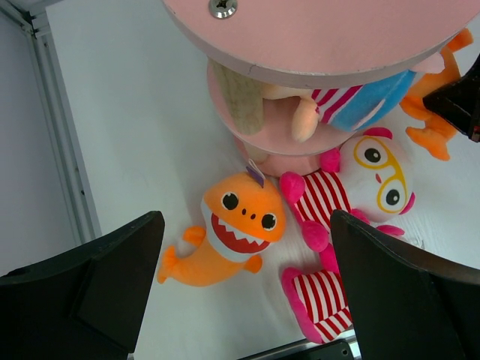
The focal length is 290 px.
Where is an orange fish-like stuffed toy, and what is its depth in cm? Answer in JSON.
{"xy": [242, 208], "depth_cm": 37.8}
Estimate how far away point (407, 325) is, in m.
0.077
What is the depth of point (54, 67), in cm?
55.5
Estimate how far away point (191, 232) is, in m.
0.440
